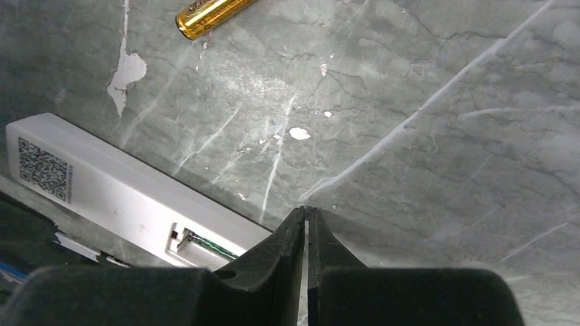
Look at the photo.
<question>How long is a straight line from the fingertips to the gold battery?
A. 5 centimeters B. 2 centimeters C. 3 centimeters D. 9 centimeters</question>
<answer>D.</answer>
